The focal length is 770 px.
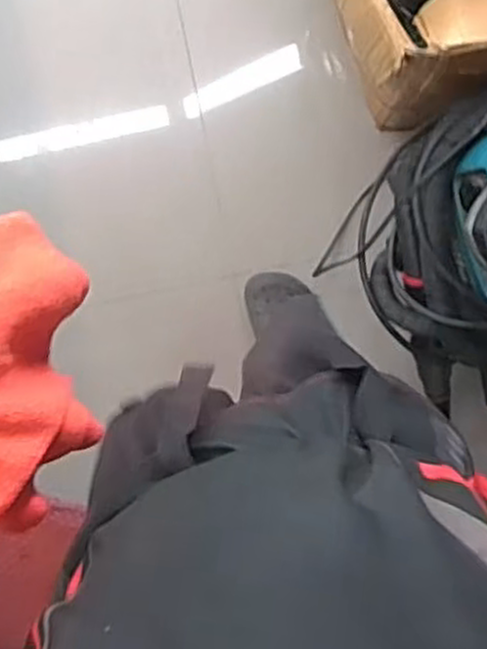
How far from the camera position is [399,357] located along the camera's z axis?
1.182 m

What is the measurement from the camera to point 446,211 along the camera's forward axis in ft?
3.352

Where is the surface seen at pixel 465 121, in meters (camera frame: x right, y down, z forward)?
(0.288, -0.263, 0.991)

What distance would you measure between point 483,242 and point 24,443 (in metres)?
0.580

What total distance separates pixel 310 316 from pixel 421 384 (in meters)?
0.476

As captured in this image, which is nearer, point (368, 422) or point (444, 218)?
point (368, 422)

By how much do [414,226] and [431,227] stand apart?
0.029 m

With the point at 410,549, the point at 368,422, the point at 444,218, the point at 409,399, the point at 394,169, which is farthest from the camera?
the point at 394,169

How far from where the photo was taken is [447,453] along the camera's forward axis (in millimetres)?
571

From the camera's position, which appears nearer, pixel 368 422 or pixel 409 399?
pixel 368 422

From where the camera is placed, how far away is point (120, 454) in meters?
0.732

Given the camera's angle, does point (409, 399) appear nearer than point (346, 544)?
No

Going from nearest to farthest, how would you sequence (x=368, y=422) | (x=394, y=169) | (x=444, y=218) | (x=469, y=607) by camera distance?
(x=469, y=607)
(x=368, y=422)
(x=444, y=218)
(x=394, y=169)

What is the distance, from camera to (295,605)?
1.078ft

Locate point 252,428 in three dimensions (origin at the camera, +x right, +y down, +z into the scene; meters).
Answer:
(0.007, 0.078, 0.594)

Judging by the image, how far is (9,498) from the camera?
480 millimetres

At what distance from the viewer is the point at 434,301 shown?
1.061 metres

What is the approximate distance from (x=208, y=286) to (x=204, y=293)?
15mm

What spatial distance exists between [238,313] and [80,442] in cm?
79.8

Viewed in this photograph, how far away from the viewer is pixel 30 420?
1.643ft

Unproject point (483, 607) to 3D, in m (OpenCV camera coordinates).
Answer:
(0.096, 0.113, 0.325)

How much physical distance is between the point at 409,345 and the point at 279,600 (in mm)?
885

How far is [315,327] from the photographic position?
30.93 inches
